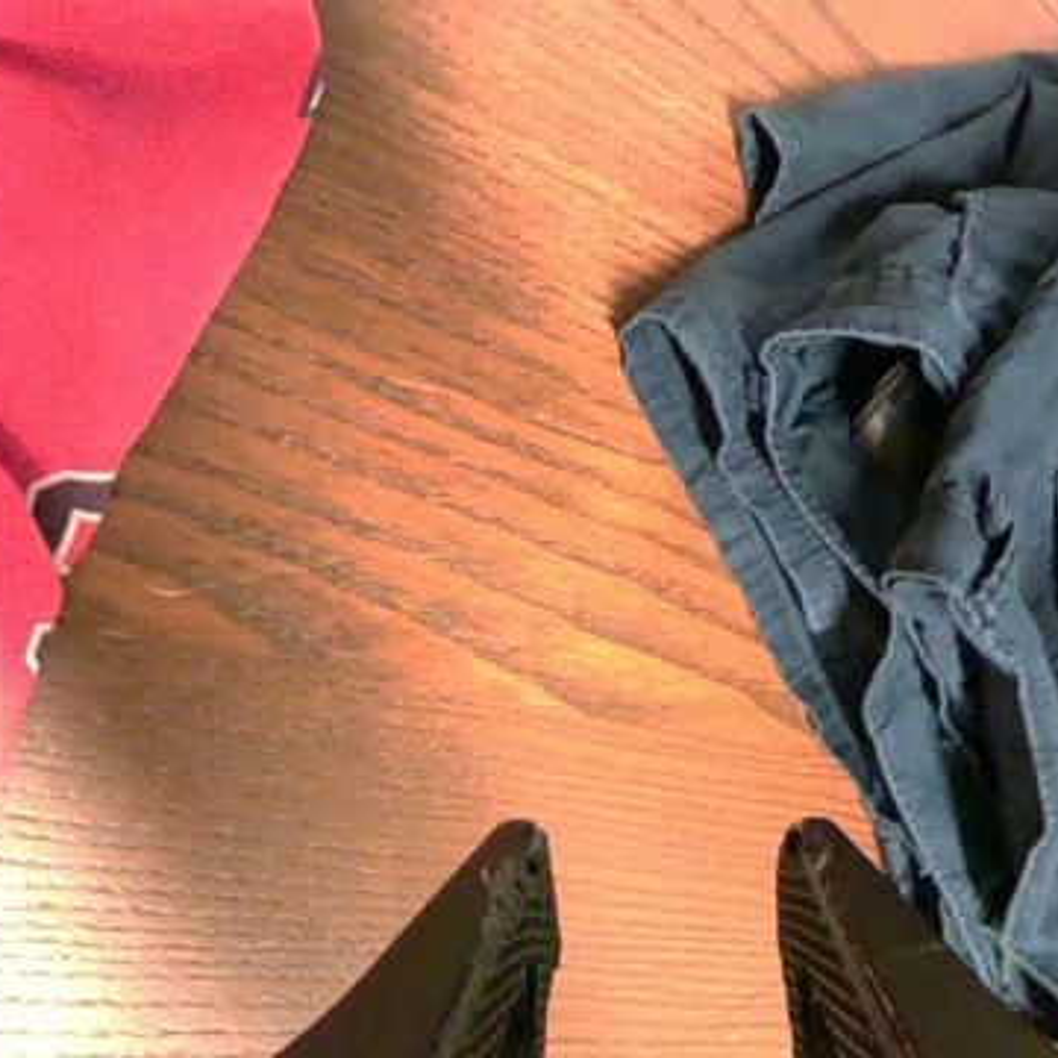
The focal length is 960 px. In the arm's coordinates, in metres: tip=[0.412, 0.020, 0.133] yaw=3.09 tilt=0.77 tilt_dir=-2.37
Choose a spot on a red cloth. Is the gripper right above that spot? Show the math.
Red cloth: pixel (4, 160)
Where the gripper would land: (315, 717)
Offset right in the image: about -0.063 m
Offset up in the image: about 0.105 m
Image right, in the arm's axes = (cos(yaw), sin(yaw)) = (cos(3.09), sin(3.09)) = (-0.999, 0.052)
Image up, in the arm's axes = (-sin(yaw), cos(yaw)) = (-0.052, -0.999)
Move = offset right * image right + offset up * image up = -0.063 * (-0.999, 0.052) + 0.105 * (-0.052, -0.999) = (0.057, -0.108) m
Goal = tip + move = (0.412, 0.020) + (0.057, -0.108) = (0.469, -0.088) m
Length of the move = sqrt(0.057^2 + (-0.108)^2) = 0.122 m
Lined up (within 0.02 m)? 0.122 >= 0.02, so no
